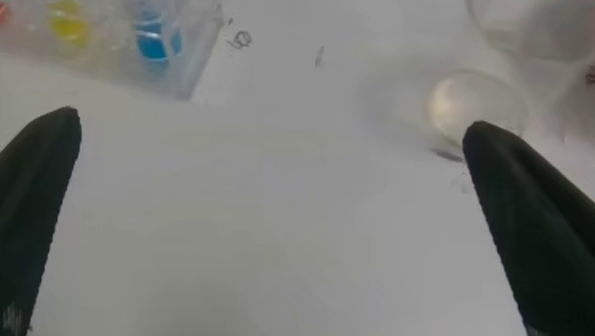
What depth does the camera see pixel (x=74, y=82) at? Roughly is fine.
38 centimeters.
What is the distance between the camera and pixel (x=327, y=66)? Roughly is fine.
40 centimeters.
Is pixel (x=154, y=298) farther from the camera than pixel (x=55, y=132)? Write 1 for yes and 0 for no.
1
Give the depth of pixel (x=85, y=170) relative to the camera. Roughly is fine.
35 centimeters.
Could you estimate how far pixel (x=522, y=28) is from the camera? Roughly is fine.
35 centimeters.
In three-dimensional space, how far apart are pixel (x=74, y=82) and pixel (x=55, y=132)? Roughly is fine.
31 centimeters.
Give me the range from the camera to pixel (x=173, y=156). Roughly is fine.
36 centimeters.
